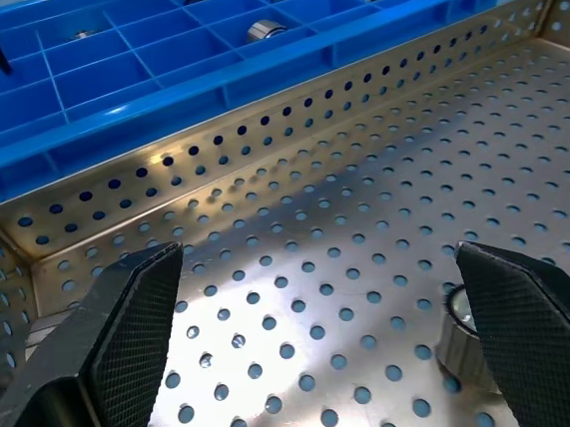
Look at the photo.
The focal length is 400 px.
What distance separates point column 523, row 93 from the camera?
Options: 1.31 metres | 0.28 metres | 0.60 metres
0.28 metres
Need the farther of point column 127, row 59 and point column 229, row 252 from the camera.
Options: point column 127, row 59 | point column 229, row 252
point column 127, row 59
Estimate depth: point column 309, row 216.
Options: 0.22 metres | 0.37 metres | 0.13 metres | 0.63 metres
0.22 metres
